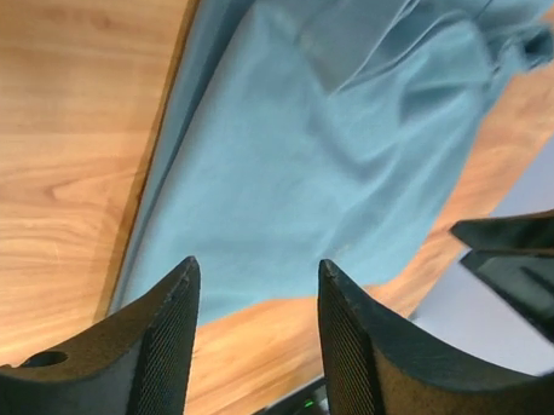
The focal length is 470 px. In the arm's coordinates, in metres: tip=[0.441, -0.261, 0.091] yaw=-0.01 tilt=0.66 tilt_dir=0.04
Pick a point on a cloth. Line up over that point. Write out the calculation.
Cloth: pixel (332, 126)
Going straight down, the gripper lands at: (140, 143)
Offset right in the picture ≈ 0.086 m
Offset up in the picture ≈ -0.018 m (measured in the arm's xy plane; from this camera angle, the point appears above the landing spot)
Picture right, in the arm's axes = (cos(yaw), sin(yaw)) = (cos(-0.01), sin(-0.01)) = (1.000, -0.010)
Picture up, in the arm's axes = (-sin(yaw), cos(yaw)) = (0.010, 1.000)
Move = offset right × picture right + offset up × picture up = 0.086 × (1.000, -0.010) + (-0.018) × (0.010, 1.000) = (0.086, -0.019) m
Target = tip + move = (0.441, -0.261) + (0.086, -0.019) = (0.527, -0.280) m
Length of the move = √(0.086² + (-0.019)²) = 0.088 m
Lined up already (within 0.02 m)? 0.088 ≥ 0.02, so no
